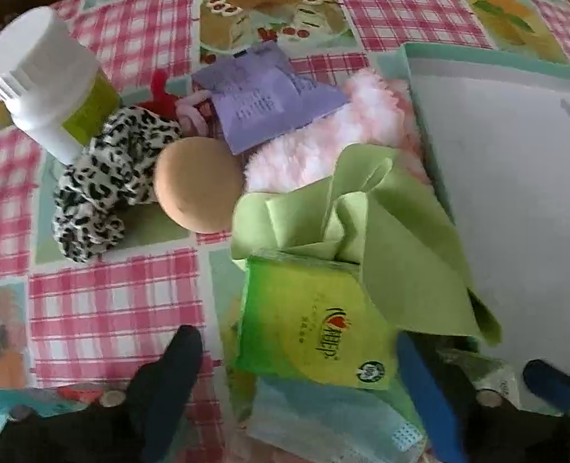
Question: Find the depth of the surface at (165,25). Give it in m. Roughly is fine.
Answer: 0.23 m

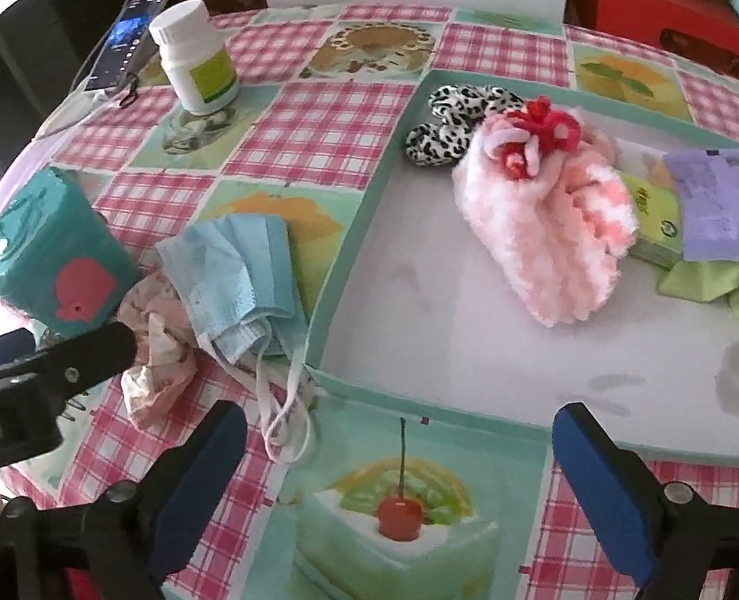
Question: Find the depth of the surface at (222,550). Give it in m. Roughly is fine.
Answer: 0.16 m

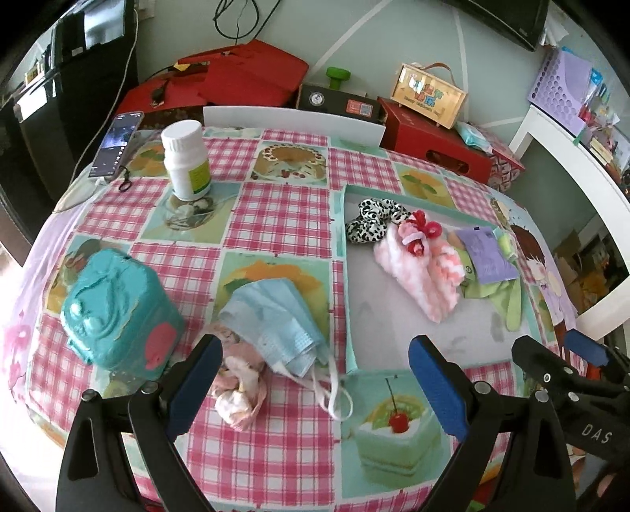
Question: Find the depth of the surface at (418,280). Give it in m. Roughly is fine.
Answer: 0.23 m

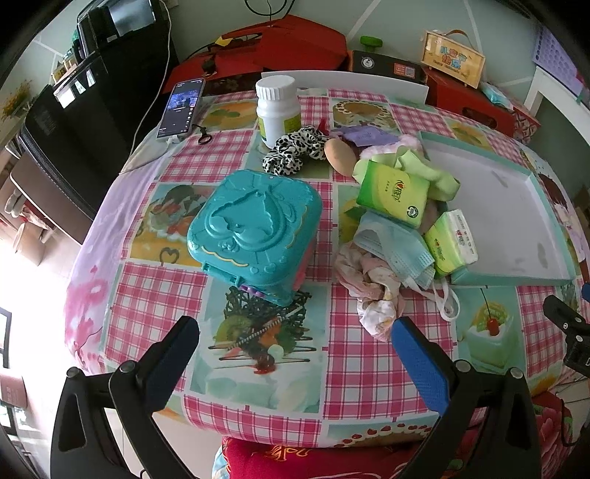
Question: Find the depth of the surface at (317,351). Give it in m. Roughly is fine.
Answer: 0.18 m

